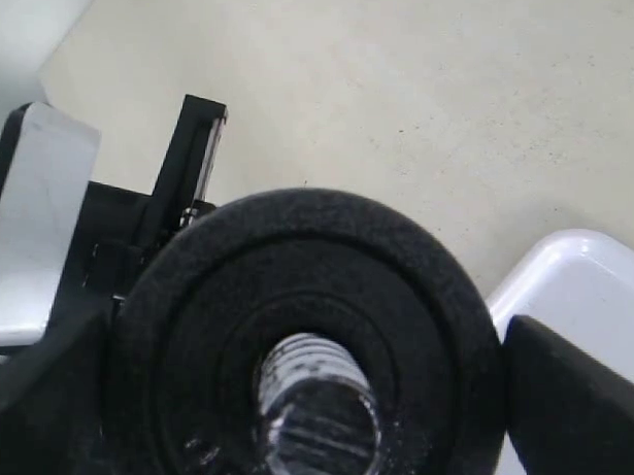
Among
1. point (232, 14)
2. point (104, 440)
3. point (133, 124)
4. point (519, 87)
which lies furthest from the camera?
point (133, 124)

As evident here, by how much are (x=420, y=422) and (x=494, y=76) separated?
34.2 cm

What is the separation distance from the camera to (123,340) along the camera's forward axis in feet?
0.324

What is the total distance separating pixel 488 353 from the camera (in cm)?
10.4

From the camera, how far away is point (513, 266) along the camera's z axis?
342 millimetres

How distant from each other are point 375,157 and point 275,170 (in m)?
0.107

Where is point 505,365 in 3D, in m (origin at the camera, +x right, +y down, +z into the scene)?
(0.041, 0.028, 0.112)

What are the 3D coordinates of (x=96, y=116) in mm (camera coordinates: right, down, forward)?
(-303, -166, 693)

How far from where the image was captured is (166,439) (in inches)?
3.87

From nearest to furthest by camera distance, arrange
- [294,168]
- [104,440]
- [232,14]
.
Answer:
[104,440] → [294,168] → [232,14]

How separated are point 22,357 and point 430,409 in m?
0.078

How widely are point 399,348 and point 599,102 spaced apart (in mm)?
313

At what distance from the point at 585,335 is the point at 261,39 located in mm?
424

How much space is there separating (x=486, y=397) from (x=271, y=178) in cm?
39.8

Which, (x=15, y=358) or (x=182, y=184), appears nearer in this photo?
(x=15, y=358)

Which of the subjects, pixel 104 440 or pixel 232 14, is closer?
pixel 104 440

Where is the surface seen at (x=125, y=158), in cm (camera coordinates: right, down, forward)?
(-23.8, -9.9, 62.8)

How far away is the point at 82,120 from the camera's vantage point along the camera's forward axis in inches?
27.99

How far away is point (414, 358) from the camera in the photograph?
10.1 centimetres

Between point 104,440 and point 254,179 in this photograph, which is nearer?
point 104,440

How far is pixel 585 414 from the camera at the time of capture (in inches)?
3.36

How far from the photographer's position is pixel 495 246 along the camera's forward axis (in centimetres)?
35.2

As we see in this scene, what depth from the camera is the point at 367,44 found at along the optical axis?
462 millimetres
